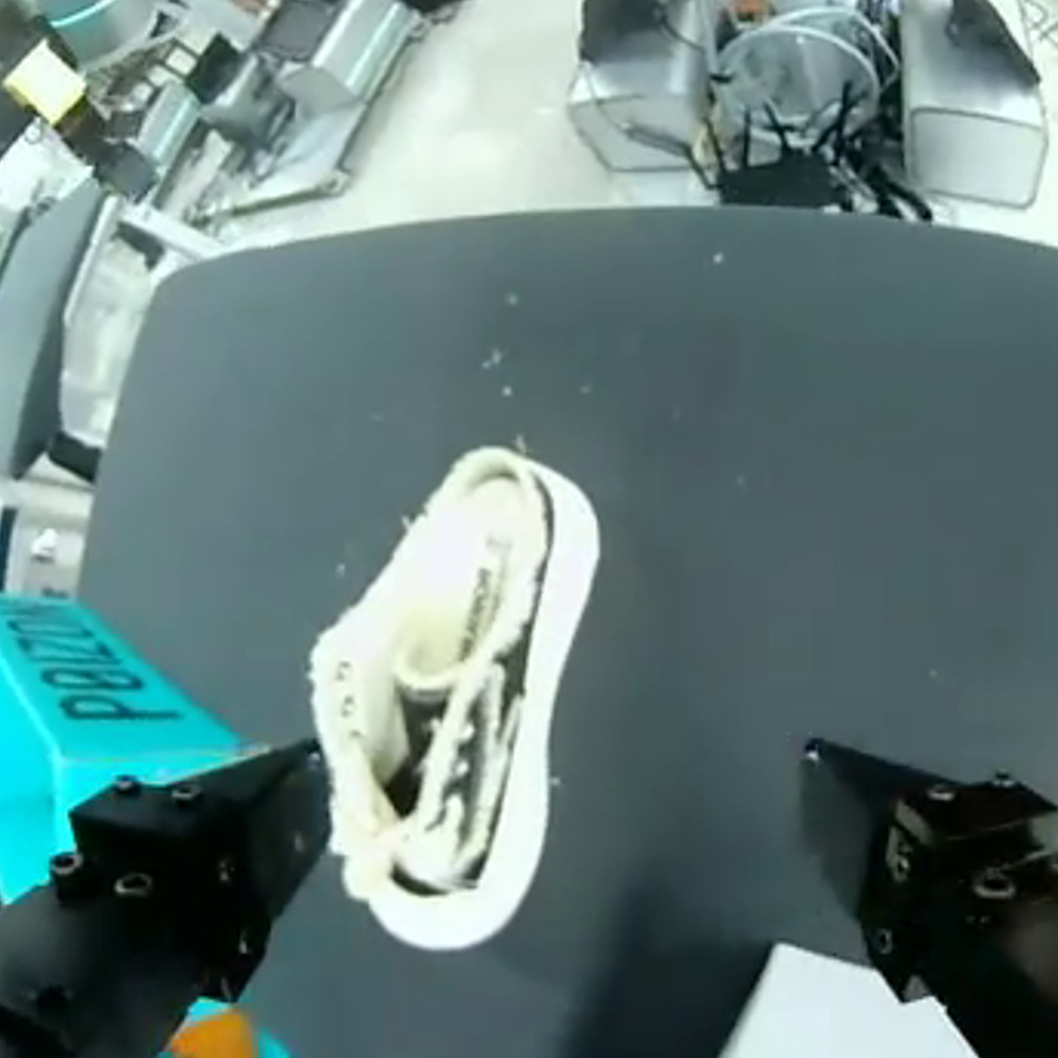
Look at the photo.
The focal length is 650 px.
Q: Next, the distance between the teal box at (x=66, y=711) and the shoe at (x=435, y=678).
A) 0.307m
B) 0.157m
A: A
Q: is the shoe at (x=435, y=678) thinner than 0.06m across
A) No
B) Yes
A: A
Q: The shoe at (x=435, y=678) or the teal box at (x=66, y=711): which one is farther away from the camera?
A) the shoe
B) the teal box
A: B
